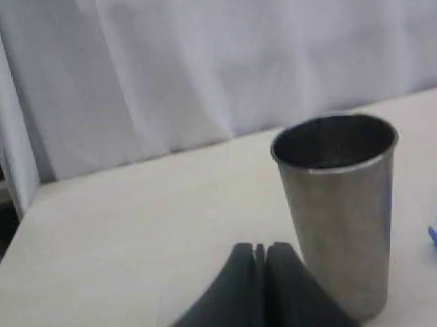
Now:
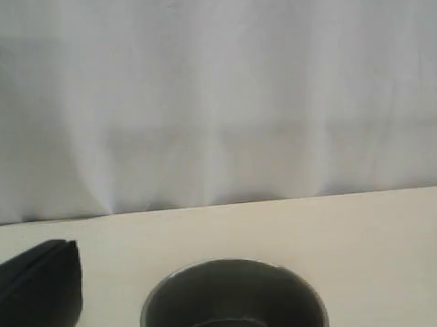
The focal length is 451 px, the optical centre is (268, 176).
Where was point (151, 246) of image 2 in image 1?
[267, 153]
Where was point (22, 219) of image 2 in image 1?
[169, 151]
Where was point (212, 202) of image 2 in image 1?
[310, 114]
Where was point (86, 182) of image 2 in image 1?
[209, 113]
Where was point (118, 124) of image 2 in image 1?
[224, 60]
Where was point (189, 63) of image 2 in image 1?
out of view
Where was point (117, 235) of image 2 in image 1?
[239, 150]
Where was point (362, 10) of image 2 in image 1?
out of view
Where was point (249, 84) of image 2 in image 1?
[327, 2]
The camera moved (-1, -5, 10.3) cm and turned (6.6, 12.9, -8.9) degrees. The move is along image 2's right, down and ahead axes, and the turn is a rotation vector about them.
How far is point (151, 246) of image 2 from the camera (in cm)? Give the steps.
In image 1: (267, 153)
Lens distortion: small
Without the rotation = (267, 153) rotated by (-6.6, -12.9, 8.9) degrees = (164, 197)
Shift in y = 197 - 246 = -49 px
Pixels from centre = 197 - 176 = 21 px
Depth = (focal length · move down - pixels from centre · move ahead) / shift = (451 · (-5) - 21 · 10.3) / (-49) = (-2255 - 216.3) / (-49) = -2471.3 / (-49) = 50.4 cm
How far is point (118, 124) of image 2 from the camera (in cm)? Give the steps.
In image 1: (224, 60)
Lens distortion: small
Without the rotation = (224, 60) rotated by (-6.6, -12.9, 8.9) degrees = (135, 97)
Shift in y = 97 - 124 = -27 px
Pixels from centre = 97 - 176 = -79 px
Depth = (focal length · move down - pixels from centre · move ahead) / shift = (451 · (-5) - (-79) · 10.3) / (-27) = (-2255 - (-813.7)) / (-27) = -1441.3 / (-27) = 53.4 cm
